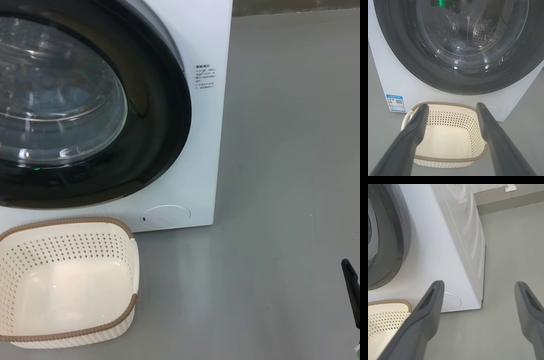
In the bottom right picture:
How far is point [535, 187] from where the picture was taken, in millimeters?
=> 981 millimeters.
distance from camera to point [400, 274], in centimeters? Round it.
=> 51 centimeters.
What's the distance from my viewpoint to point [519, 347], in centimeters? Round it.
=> 45 centimeters.
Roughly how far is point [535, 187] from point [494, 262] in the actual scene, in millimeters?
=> 618 millimeters.
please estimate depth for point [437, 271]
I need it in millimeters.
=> 479 millimeters.
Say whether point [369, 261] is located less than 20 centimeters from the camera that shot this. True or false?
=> False.
